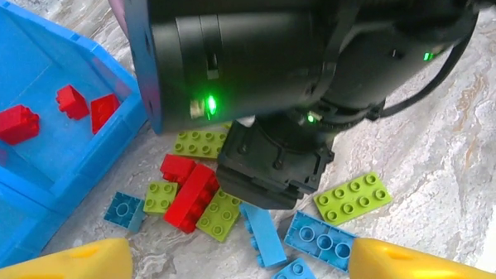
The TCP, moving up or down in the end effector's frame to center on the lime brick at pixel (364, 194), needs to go 0.11 m down.
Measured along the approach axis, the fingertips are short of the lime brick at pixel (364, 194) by 0.18 m.
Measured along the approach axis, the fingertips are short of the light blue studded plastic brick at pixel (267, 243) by 0.14 m.
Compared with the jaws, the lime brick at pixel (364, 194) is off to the right.
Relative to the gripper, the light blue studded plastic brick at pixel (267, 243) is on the right.
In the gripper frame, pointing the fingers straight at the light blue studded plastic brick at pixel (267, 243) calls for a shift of 0.02 m right and 0.13 m down.
